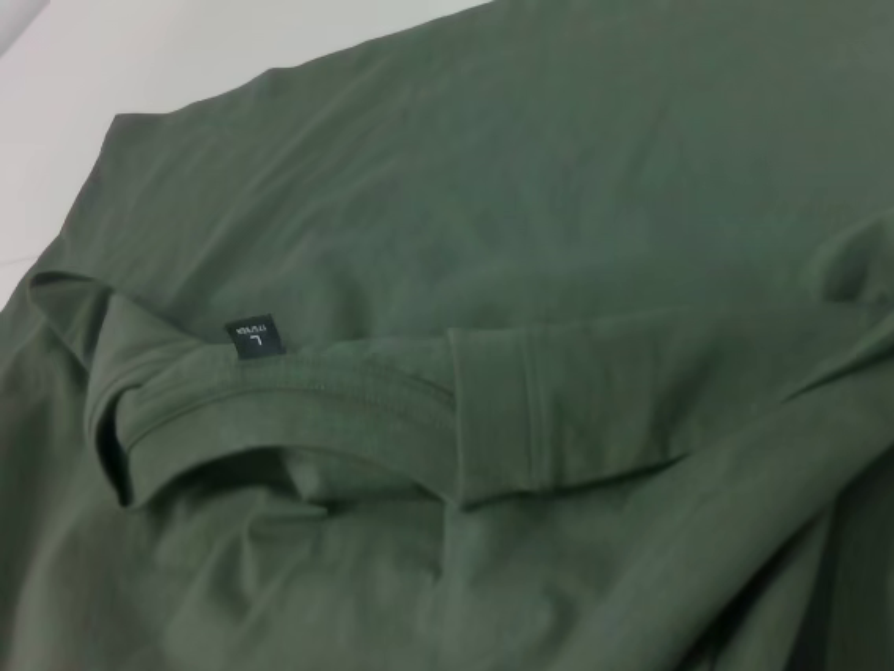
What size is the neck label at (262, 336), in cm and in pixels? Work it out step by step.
Real span ≈ 1.9 cm
Opposite edges: (235, 346), (278, 331)
Span in the image = √((278 − 235)² + (346 − 331)²) = 46 px
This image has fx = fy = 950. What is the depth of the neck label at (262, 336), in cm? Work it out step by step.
Distance = focal length × real span / span in the image = 950 × 1.9 / 46 = 39.2 cm
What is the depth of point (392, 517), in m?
0.31
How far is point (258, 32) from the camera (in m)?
0.66
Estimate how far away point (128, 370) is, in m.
0.44
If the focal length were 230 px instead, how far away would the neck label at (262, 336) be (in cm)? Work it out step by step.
Distance = focal length × real span / span in the image = 230 × 1.9 / 46 = 9.5 cm
